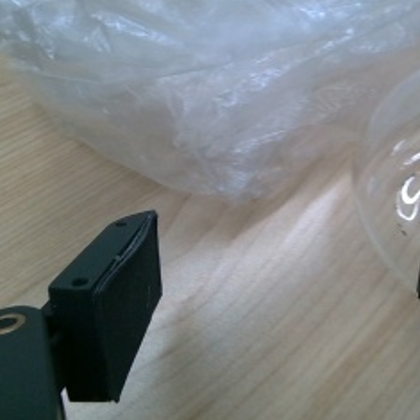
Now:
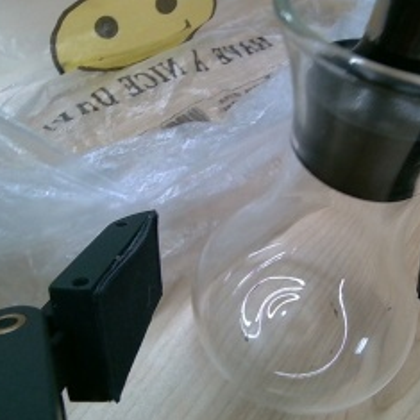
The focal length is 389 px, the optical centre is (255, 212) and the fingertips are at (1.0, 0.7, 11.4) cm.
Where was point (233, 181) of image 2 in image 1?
[405, 37]
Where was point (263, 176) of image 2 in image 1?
out of view
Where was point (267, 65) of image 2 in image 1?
out of view
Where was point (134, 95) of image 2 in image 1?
out of view
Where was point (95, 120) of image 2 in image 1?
out of view
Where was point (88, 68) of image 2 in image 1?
out of view
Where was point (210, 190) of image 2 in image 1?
[377, 43]
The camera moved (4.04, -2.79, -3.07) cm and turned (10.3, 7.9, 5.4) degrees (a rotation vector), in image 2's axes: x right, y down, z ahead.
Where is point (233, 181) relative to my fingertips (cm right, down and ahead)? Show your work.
In image 1: (405, 37)
Lens distortion: small
With the camera's turn undone = (405, 37) rotated by (-10.3, -7.9, -5.4) degrees = (327, 111)
Shift in x = 327 - 233 = 94 px
Pixels from centre = 327 - 255 = 72 px
Depth = (focal length * move right - pixels from centre * move ahead) / shift = (389 * 4.04 - 72 * (-3.07)) / 94 = (1571.56 - (-221.04)) / 94 = 1792.6 / 94 = 19.1 cm
Right of the camera = (x - centre x) * depth / focal length = (233 - 255) * 19.1 / 389 = -1.1 cm
Down from the camera = (y - centre y) * depth / focal length = (181 - 212) * 19.1 / 389 = -1.5 cm
From the fingertips = (right, down, depth) - fingertips = (-1.1, -1.5, 19.1) - (1.0, 0.7, 11.4) = (-2.1, -2.2, 7.7) cm
Between the fingers? no
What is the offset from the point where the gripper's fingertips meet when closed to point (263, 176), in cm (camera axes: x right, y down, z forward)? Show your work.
In image 1: out of view, so can't triangulate
Estimated depth: about 20.2 cm
Right of the camera = (x - centre x) * depth / focal length = (263 - 255) * 20.2 / 389 = 0.4 cm
Down from the camera = (y - centre y) * depth / focal length = (176 - 212) * 20.2 / 389 = -1.9 cm
From the fingertips = (right, down, depth) - fingertips = (0.4, -1.9, 20.2) - (1.0, 0.7, 11.4) = (-0.6, -2.6, 8.8) cm
Between the fingers? no
